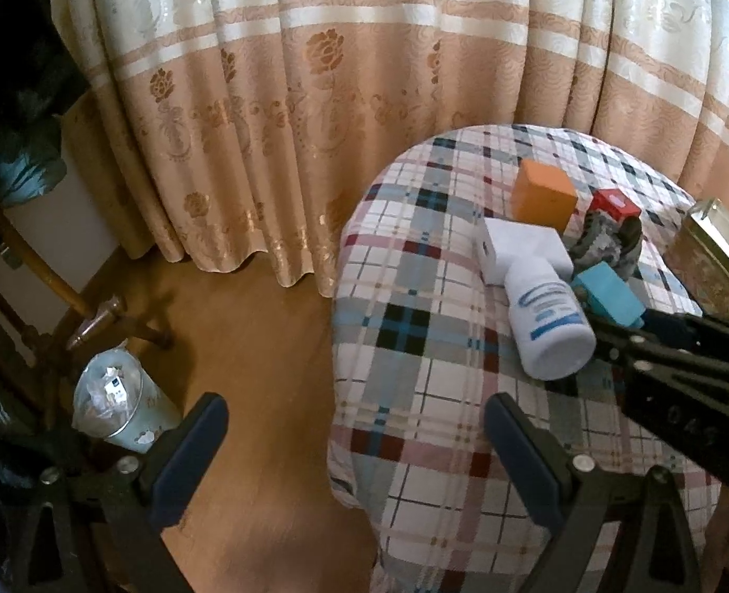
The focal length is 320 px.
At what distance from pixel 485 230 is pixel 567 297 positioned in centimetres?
6.7

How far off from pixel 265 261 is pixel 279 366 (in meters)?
0.374

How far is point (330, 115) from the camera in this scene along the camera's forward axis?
0.516m

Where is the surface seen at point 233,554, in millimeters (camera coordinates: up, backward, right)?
(-571, -498, -287)

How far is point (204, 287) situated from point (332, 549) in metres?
0.838

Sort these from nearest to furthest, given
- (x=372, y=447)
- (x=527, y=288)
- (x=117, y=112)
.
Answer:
(x=372, y=447) → (x=527, y=288) → (x=117, y=112)

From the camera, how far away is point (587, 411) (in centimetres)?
11.9

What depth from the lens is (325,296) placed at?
0.900 metres

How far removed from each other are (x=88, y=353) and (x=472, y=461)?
2.888 feet

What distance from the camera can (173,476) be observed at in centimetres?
6.3

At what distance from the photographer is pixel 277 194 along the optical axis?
0.682 metres

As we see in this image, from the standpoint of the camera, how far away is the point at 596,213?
0.605ft

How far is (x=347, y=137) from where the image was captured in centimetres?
57.2

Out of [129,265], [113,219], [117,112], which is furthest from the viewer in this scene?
[129,265]

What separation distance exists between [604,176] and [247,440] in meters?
0.835

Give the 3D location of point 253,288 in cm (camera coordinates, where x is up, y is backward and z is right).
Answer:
(2.5, -94.1, -33.8)

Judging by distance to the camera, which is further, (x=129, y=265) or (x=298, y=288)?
(x=129, y=265)

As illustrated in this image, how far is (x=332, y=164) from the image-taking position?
1.944ft

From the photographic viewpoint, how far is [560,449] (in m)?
0.070

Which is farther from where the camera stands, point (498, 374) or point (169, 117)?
point (169, 117)

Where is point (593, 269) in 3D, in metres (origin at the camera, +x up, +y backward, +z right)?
(0.015, -0.139, 0.122)

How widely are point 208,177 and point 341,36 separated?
0.473 metres

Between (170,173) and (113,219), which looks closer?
(170,173)
